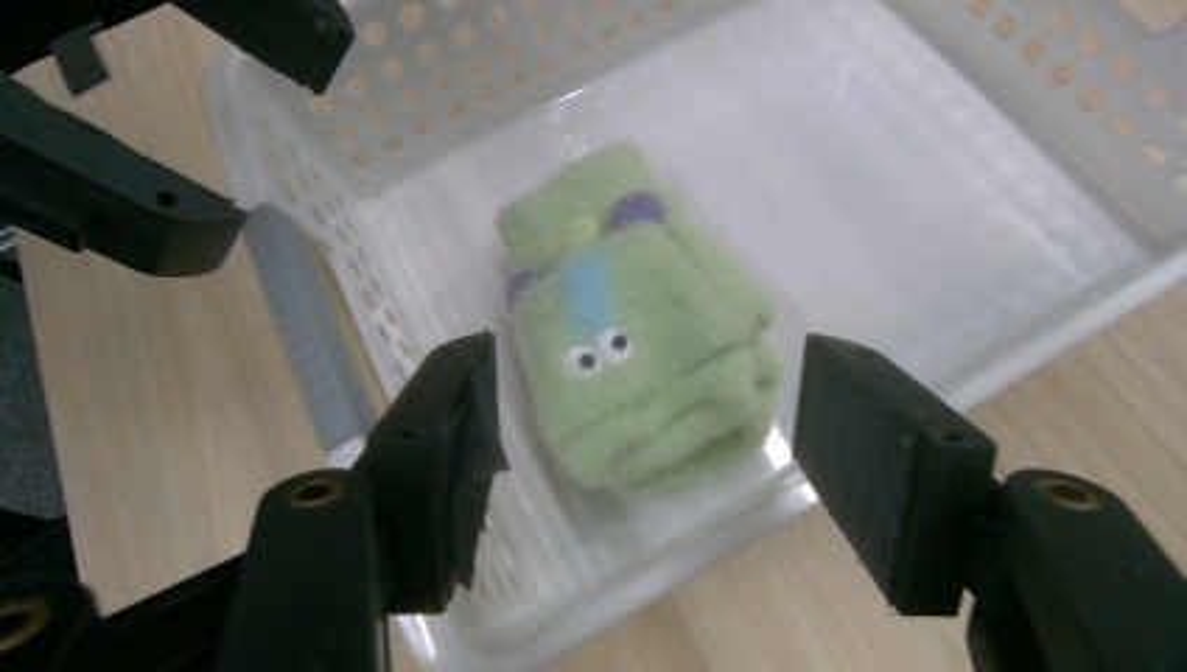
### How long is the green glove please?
12.3cm

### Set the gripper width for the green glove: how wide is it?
8.1cm

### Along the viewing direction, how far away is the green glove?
19.5cm

